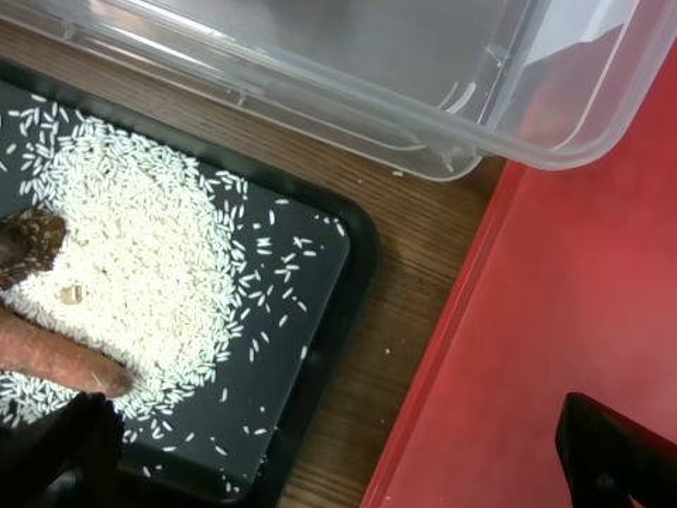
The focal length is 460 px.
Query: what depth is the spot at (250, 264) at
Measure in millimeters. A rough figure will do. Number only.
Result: 224
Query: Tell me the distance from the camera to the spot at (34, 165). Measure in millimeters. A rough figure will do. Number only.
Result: 213
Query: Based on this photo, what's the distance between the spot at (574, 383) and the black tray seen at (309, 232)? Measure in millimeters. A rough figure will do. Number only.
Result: 160
